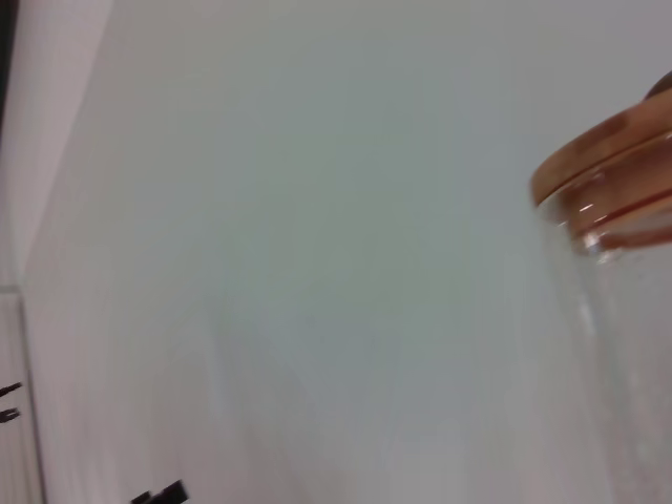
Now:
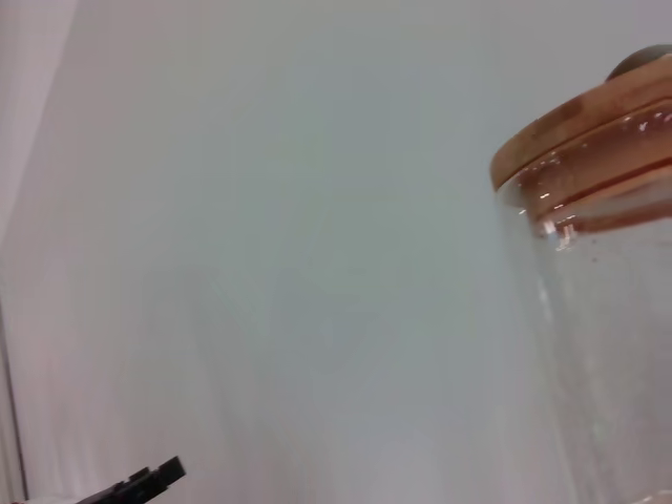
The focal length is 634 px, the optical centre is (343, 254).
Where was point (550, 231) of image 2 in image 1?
[590, 245]
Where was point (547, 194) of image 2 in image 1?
[589, 210]
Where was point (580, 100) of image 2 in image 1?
[623, 116]
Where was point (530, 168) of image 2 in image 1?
[573, 184]
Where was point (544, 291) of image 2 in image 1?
[585, 306]
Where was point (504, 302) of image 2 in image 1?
[544, 317]
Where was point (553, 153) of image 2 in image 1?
[597, 169]
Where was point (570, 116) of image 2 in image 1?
[613, 132]
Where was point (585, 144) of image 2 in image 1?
[628, 160]
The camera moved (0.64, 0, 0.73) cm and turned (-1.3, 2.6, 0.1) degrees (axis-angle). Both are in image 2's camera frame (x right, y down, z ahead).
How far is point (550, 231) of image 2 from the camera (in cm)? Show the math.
In image 1: (590, 245)
Lens distortion: small
With the camera's turn undone = (590, 245) rotated by (1.3, -2.6, -0.1) degrees = (558, 230)
Disparity in x = 558 - 550 = 8 px, too small to triangulate
Depth by eye ≈ 32.9 cm
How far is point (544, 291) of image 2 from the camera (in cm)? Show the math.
In image 1: (585, 306)
Lens distortion: small
With the camera's turn undone = (585, 306) rotated by (1.3, -2.6, -0.1) degrees = (552, 290)
Disparity in x = 552 - 544 = 8 px, too small to triangulate
Depth by eye ≈ 35.3 cm
